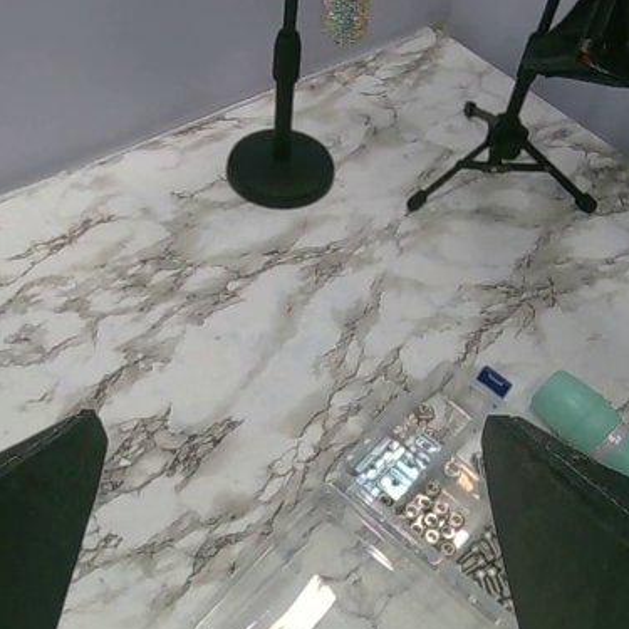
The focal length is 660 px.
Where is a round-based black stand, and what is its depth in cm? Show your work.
Position in the image: (292, 183)
Endpoints: (228, 169), (332, 169)
Apparent span = 332 − 228 = 104 px
Actual span ≈ 10.5 cm
Distance = focal length × actual span ÷ apparent span = 660 × 10.5 ÷ 104 = 66.6 cm
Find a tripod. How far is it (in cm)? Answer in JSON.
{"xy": [505, 143], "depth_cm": 64.1}
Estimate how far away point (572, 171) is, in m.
0.73
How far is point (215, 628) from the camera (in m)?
0.42
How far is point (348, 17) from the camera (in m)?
0.52
